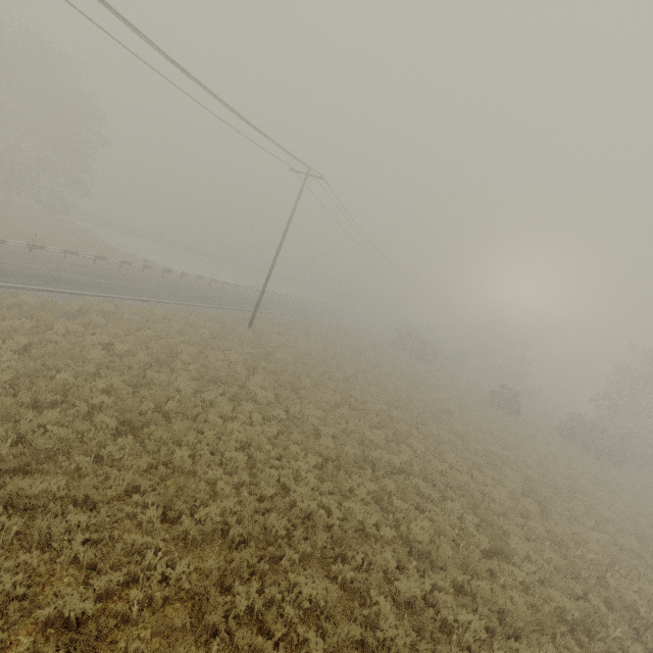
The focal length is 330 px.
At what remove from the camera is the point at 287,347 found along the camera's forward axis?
2350cm

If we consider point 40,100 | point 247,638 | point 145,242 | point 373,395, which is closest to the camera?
point 247,638

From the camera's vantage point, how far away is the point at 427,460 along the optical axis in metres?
14.5

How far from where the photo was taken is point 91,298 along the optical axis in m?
18.1

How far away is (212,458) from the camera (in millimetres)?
9047

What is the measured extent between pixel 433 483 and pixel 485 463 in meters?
5.11

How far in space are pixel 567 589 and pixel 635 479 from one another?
24214mm

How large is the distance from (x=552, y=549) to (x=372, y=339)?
109ft

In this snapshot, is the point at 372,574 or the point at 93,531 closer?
the point at 93,531

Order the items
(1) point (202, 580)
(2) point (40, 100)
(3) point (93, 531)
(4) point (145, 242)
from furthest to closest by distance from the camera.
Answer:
(4) point (145, 242)
(2) point (40, 100)
(3) point (93, 531)
(1) point (202, 580)

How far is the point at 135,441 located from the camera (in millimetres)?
8617

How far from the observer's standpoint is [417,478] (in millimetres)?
11836

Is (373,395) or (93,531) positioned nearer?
(93,531)

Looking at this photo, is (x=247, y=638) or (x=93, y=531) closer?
(x=247, y=638)

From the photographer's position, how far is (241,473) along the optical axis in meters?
9.35

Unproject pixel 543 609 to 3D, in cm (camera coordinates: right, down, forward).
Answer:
(538, 703, 810)

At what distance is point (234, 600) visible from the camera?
6.02 meters

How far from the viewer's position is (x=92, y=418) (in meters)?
9.30

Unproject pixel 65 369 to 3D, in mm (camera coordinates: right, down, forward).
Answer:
(-8384, 1395, 10500)
